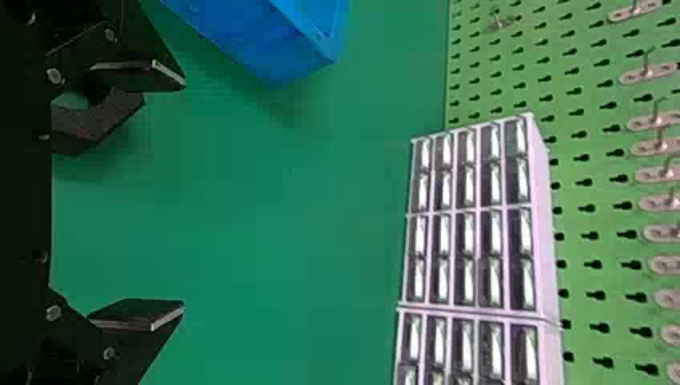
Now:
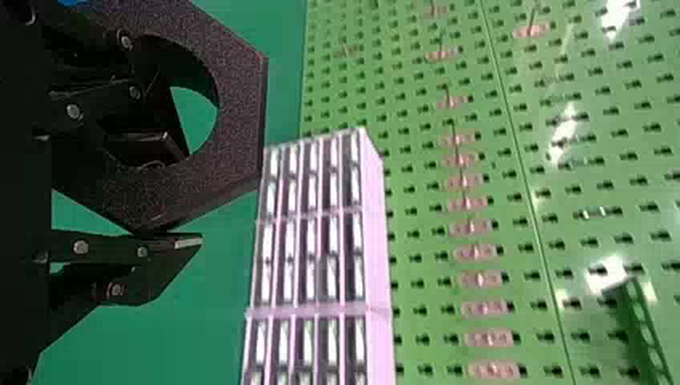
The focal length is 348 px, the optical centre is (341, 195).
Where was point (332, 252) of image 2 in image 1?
[494, 252]
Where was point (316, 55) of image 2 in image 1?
[463, 33]
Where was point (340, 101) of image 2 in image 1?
[493, 83]
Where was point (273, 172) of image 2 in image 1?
[424, 163]
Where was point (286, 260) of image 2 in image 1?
[440, 256]
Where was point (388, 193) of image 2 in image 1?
[555, 187]
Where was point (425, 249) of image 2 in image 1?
[607, 254]
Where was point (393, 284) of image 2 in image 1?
[561, 292]
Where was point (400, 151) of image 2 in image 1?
[571, 137]
